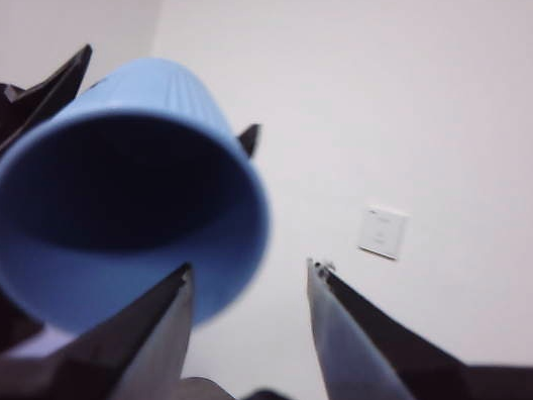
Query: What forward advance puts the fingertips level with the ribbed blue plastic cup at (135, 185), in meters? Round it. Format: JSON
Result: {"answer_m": 0.07}
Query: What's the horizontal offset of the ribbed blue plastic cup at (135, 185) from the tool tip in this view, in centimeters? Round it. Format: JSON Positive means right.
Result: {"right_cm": -5}
